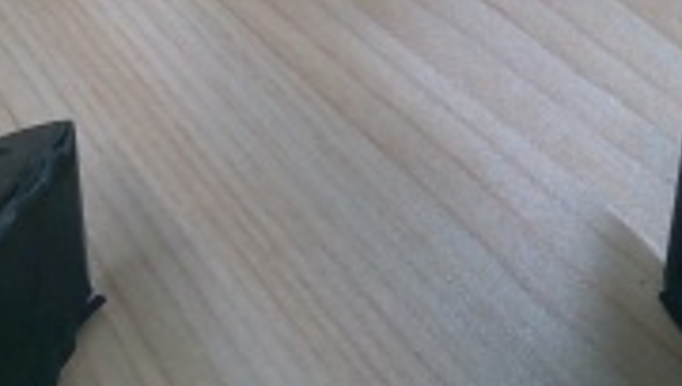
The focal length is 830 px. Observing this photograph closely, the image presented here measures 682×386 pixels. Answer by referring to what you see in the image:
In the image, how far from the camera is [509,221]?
0.357 ft

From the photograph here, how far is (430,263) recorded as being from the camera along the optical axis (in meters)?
0.106

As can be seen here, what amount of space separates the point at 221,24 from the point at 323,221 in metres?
0.035

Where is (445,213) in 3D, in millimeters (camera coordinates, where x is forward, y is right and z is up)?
(109, 13, -3)

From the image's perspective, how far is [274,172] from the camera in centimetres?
11.1

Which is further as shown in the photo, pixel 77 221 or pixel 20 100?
pixel 20 100

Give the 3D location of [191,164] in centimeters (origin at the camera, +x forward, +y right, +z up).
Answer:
(11.1, -2.0, 0.4)

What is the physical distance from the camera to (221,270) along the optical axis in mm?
105

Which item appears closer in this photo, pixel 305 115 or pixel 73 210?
pixel 73 210

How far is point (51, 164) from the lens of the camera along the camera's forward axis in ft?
0.261

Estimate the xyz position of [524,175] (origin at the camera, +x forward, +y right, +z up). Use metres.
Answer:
(0.111, 0.024, 0.002)

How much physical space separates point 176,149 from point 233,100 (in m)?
0.011

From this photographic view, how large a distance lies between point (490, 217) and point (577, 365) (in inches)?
0.81

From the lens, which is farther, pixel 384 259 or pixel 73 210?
pixel 384 259

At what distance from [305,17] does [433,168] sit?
0.100 ft

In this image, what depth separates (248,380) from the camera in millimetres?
99

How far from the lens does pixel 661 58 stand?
0.393 feet

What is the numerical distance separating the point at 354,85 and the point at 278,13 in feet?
0.055

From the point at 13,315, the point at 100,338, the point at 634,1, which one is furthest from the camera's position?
the point at 634,1

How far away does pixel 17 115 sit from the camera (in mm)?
113

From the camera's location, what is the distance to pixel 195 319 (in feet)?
0.335

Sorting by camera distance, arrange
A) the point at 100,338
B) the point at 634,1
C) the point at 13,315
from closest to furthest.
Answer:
the point at 13,315 < the point at 100,338 < the point at 634,1
